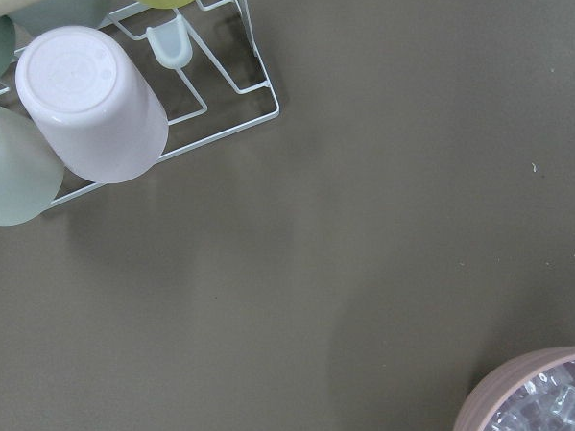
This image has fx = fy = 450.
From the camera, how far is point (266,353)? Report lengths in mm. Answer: 383
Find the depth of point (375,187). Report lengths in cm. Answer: 38.5
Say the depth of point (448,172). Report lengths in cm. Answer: 38.6
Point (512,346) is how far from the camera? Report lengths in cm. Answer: 38.4
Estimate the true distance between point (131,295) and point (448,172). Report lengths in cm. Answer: 29.3
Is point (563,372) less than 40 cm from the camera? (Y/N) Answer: Y
